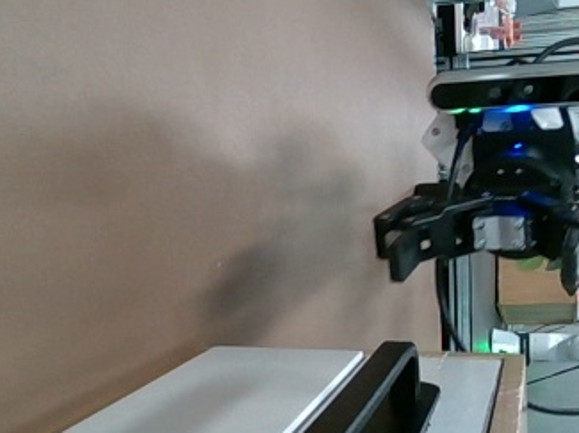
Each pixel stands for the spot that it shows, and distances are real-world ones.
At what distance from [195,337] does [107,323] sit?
9.6 centimetres

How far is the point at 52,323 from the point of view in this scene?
32.9 cm

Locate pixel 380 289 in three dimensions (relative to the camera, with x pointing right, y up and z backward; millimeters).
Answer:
(130, -103, -969)

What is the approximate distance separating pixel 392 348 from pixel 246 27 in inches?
13.37

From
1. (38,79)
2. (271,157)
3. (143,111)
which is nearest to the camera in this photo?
(38,79)

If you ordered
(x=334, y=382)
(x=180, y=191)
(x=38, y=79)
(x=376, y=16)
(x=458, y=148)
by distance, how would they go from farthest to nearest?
(x=376, y=16) > (x=458, y=148) > (x=180, y=191) > (x=334, y=382) > (x=38, y=79)

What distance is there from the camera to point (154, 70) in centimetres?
41.5

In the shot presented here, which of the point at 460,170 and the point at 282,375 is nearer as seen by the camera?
the point at 282,375

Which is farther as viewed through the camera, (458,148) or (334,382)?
(458,148)

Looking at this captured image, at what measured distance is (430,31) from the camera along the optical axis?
145.1 centimetres

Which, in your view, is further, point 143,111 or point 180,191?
point 180,191

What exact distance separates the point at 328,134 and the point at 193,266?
0.331 meters

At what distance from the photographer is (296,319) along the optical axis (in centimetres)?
63.5

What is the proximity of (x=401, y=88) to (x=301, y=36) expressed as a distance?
50.8 centimetres

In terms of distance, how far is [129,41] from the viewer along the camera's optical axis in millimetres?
391

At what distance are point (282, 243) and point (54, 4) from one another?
315 mm

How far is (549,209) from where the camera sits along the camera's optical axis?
456 millimetres

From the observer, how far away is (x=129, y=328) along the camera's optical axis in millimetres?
386

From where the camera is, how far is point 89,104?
0.357m

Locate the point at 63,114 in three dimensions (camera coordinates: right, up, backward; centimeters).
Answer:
(-10.6, 4.8, -33.8)

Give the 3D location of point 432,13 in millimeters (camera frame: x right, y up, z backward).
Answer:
(304, 432, -1447)

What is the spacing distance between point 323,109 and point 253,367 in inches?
15.37

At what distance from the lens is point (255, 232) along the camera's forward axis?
0.553m
